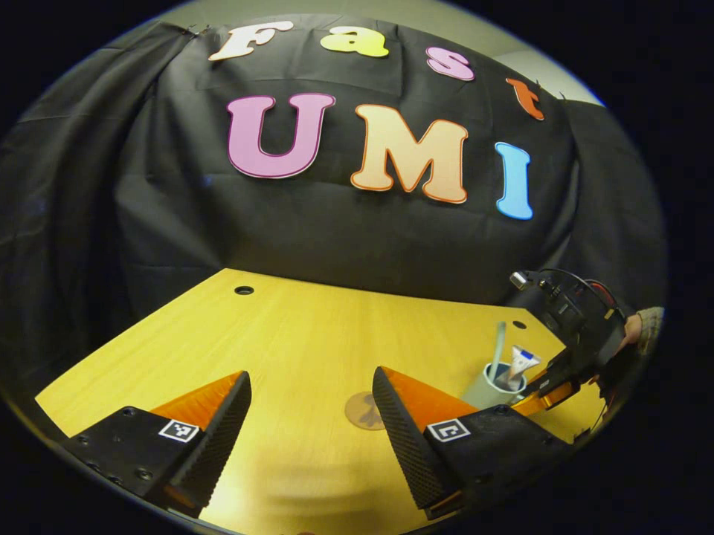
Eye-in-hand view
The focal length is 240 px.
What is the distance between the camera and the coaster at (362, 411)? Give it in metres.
0.294 m.
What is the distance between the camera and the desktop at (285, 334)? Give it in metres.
0.463 m.
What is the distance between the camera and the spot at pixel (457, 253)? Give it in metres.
0.747 m.
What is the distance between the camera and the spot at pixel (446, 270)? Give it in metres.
0.767 m.
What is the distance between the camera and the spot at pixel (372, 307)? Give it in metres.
0.669 m.
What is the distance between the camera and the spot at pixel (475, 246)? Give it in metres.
0.740 m.
